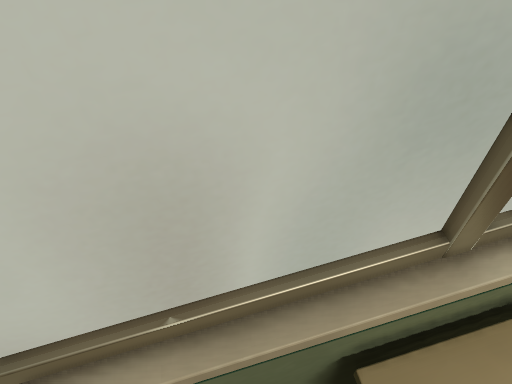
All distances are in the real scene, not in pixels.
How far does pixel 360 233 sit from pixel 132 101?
1.018 ft

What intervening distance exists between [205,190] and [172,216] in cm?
3.9

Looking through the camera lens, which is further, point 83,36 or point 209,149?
point 209,149

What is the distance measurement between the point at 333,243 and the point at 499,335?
1.166 ft

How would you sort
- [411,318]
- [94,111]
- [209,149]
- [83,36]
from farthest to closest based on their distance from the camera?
[411,318] → [209,149] → [94,111] → [83,36]

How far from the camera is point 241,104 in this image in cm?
27.2

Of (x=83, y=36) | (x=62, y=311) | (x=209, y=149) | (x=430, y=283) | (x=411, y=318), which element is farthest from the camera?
(x=411, y=318)

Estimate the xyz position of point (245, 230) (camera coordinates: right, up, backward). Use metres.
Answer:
(-0.010, -0.036, -0.395)

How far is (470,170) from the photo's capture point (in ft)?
1.40

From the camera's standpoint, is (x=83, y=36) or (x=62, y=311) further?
(x=62, y=311)

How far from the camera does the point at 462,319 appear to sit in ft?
2.28

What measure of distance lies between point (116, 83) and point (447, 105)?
0.25 metres

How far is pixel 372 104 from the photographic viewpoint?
30.7cm

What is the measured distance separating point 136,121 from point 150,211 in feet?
0.31

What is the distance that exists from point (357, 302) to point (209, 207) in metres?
0.26

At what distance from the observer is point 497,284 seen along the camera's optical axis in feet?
1.74

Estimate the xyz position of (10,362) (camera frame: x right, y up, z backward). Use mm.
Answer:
(-264, -183, -450)

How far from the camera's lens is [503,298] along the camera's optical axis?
2.157 feet

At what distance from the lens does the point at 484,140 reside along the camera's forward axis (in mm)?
390

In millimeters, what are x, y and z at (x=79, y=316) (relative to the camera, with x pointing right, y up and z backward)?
(-184, -130, -436)

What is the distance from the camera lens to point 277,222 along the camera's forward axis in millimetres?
400

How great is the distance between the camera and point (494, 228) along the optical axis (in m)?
0.52

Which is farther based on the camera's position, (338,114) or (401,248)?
(401,248)
